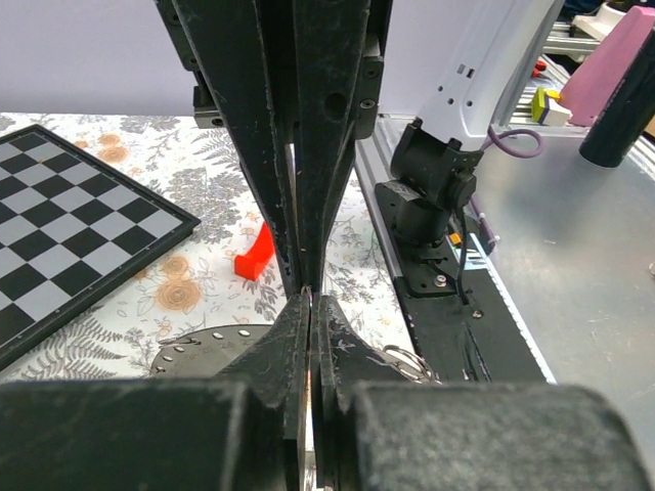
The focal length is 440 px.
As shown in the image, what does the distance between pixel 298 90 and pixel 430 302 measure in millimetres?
394

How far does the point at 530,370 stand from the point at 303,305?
0.389 meters

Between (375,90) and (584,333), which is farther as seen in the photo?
(584,333)

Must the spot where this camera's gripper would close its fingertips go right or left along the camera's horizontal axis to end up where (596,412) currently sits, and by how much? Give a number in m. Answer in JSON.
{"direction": "right", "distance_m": 0.024}

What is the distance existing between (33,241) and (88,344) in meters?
0.142

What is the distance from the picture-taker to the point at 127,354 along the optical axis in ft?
1.321

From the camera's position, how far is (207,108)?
19.2 cm

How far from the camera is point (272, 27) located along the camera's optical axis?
0.398ft

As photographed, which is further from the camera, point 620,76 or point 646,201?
point 620,76

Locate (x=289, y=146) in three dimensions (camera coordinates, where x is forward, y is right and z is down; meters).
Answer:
(0.142, -0.012, -0.032)

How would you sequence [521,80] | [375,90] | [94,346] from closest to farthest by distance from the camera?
[375,90], [94,346], [521,80]

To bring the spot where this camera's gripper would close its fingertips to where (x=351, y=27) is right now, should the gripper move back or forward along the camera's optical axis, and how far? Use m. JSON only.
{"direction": "back", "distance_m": 0.031}

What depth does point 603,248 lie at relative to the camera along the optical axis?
0.594 meters

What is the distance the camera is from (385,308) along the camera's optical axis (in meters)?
0.479

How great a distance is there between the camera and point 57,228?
0.476m

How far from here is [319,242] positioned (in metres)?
0.153

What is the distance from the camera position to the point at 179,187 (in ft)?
1.907

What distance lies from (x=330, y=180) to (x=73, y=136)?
632mm

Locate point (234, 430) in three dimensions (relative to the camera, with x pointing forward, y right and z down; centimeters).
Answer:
(3.3, -0.7, 1.4)

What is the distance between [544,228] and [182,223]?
0.478m

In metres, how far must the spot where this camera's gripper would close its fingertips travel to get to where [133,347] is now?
0.323

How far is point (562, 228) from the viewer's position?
612 mm

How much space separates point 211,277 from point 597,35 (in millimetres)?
1253

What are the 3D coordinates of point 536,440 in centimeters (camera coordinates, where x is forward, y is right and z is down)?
(3.0, 1.5, 1.4)

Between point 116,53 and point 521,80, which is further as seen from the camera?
point 521,80

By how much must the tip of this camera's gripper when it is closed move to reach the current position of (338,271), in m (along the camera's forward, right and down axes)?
(0.360, 0.016, 0.010)

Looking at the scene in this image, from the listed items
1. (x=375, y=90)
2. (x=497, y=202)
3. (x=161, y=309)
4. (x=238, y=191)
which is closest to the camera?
(x=375, y=90)
